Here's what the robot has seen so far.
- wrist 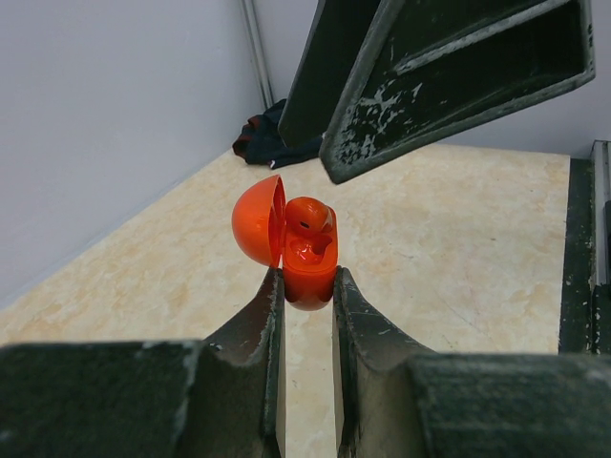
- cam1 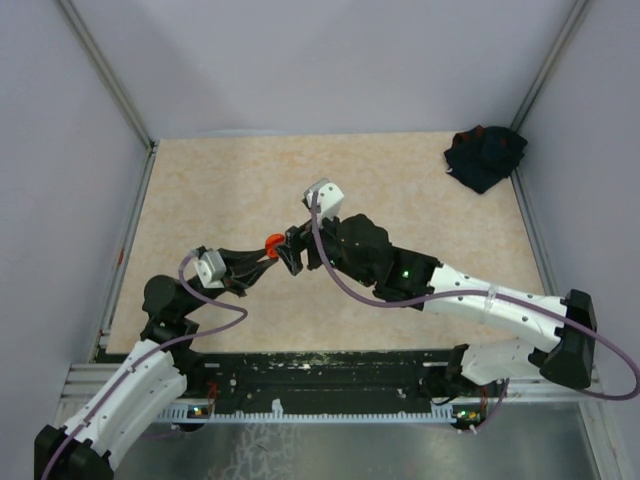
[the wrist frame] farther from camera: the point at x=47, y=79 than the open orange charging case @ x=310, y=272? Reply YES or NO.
YES
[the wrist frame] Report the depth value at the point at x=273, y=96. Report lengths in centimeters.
98.3 centimeters
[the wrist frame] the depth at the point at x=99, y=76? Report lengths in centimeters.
61.8 centimeters
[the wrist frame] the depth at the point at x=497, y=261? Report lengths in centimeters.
48.3 centimeters
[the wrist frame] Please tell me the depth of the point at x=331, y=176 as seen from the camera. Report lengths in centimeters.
11.4 centimeters
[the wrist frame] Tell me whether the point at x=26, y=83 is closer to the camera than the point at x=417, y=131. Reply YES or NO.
NO
